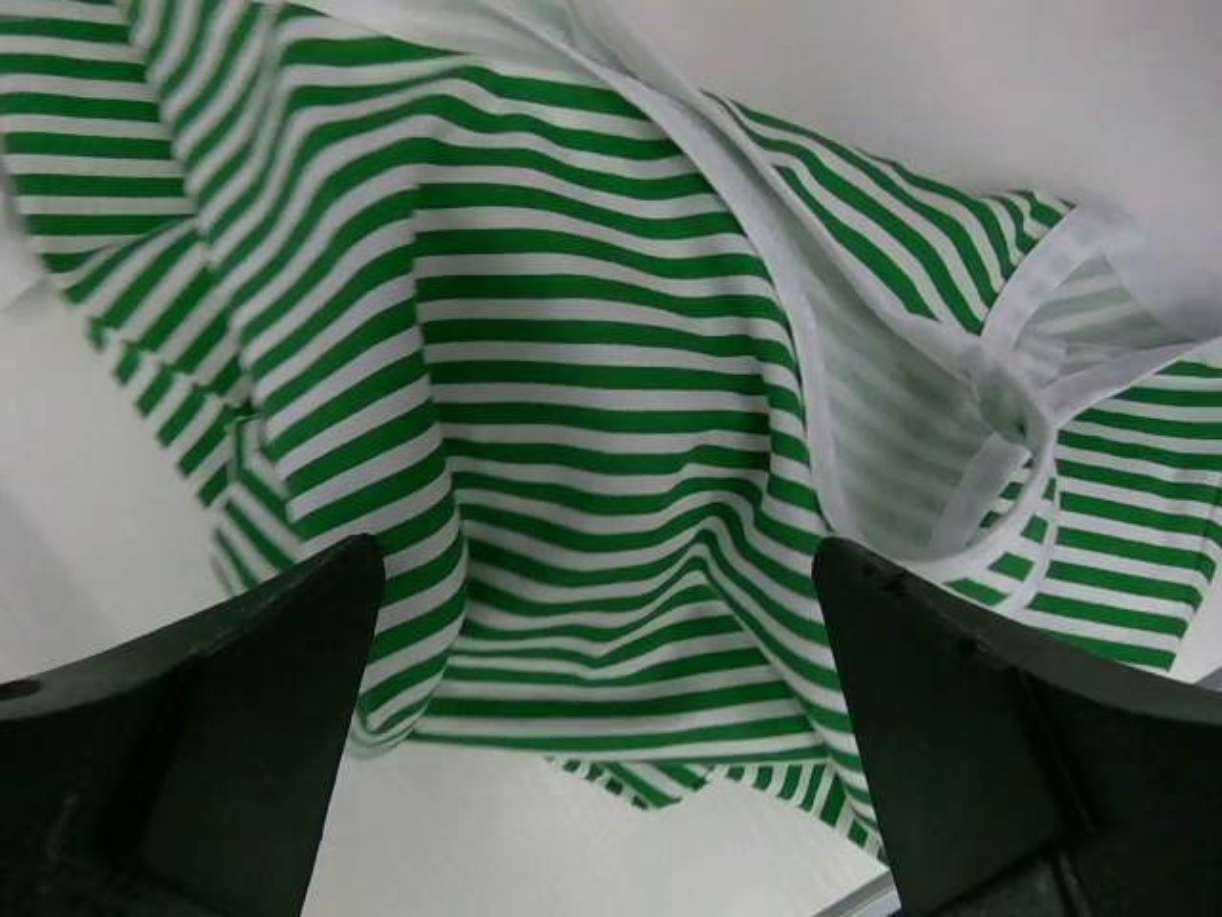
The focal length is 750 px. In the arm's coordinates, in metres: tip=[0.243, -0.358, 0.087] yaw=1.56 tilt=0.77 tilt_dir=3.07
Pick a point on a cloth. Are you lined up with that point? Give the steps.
Cloth: at (434, 277)
Spot straight below the gripper: (600, 540)
Offset right in the picture ≈ -0.036 m
Offset up in the picture ≈ 0.057 m
Picture right, in the arm's axes = (cos(yaw), sin(yaw)) = (cos(1.56), sin(1.56)) = (0.011, 1.000)
Picture up, in the arm's axes = (-sin(yaw), cos(yaw)) = (-1.000, 0.011)
Move = offset right × picture right + offset up × picture up = -0.036 × (0.011, 1.000) + 0.057 × (-1.000, 0.011) = (-0.057, -0.035) m
Target = tip + move = (0.243, -0.358) + (-0.057, -0.035) = (0.186, -0.393) m
Distance to move = √((-0.057)² + (-0.035)²) = 0.067 m
Lined up (within 0.02 m)? 0.067 ≥ 0.02, so no
